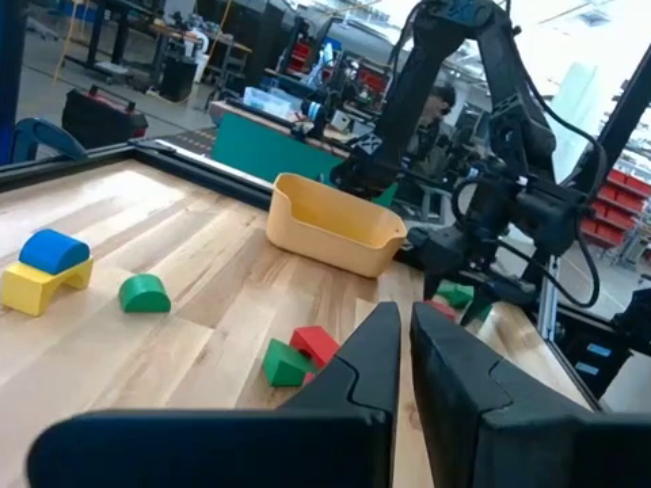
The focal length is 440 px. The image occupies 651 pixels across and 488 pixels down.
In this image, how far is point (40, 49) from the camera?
4.475 metres

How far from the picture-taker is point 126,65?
4.397 metres

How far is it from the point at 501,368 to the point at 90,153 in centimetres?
70.6

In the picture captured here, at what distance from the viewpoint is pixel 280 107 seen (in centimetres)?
196.5

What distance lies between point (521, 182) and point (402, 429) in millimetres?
318

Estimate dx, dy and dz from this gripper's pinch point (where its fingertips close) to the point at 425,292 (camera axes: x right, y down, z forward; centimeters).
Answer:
(12.3, 4.9, 51.5)

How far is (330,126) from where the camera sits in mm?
1863

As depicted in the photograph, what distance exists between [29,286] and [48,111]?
11.595 feet

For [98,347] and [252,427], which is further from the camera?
[98,347]

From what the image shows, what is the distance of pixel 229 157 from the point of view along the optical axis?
169.4cm

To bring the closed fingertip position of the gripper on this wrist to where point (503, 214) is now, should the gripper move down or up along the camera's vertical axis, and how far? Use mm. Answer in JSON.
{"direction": "up", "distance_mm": 56}

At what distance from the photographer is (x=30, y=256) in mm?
349

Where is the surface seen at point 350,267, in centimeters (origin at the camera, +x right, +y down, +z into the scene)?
(3.7, 3.4, 62.4)

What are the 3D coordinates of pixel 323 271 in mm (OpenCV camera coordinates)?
(-1, 38, 605)

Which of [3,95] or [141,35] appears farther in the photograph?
[141,35]

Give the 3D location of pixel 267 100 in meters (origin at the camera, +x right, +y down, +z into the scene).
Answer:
(-0.249, -0.631, 1.974)

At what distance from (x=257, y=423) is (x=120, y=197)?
2.052ft

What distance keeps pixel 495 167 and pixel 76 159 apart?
0.546m

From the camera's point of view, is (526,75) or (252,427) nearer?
(252,427)

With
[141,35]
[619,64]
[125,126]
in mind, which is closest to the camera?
[125,126]

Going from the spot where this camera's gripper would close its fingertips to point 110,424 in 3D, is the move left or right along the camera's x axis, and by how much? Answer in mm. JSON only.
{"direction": "left", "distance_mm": 38}

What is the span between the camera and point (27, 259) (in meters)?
0.349

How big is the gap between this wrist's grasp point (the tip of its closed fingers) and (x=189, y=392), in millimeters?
263

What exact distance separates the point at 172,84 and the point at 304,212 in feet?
13.695

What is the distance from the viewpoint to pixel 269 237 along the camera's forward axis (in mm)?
621

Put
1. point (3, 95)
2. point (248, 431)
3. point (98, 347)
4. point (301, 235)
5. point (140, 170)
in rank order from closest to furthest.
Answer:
point (248, 431), point (98, 347), point (301, 235), point (140, 170), point (3, 95)

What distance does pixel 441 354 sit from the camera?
7.6 centimetres
